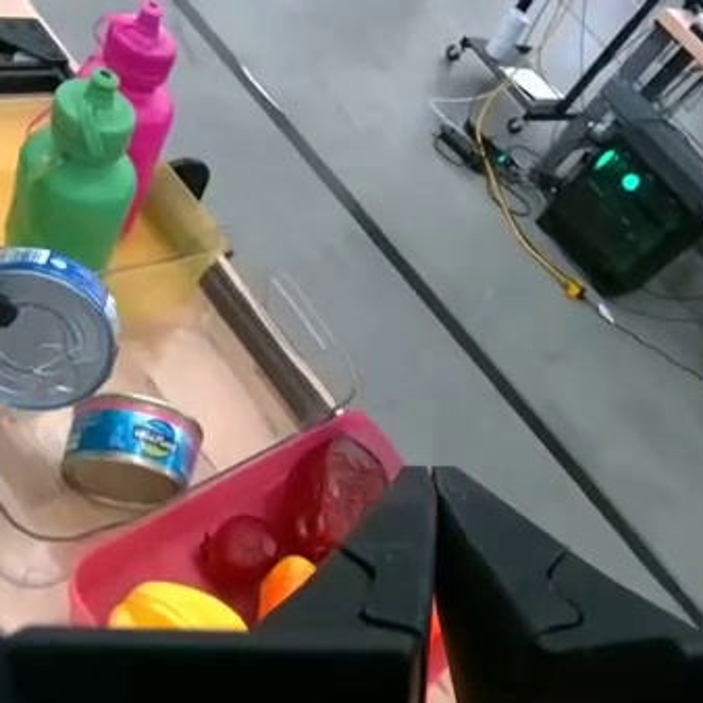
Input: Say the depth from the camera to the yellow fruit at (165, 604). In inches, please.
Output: approximately 15.5 inches
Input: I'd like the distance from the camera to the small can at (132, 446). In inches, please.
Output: approximately 16.1 inches
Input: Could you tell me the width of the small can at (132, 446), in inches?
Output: approximately 3.1 inches
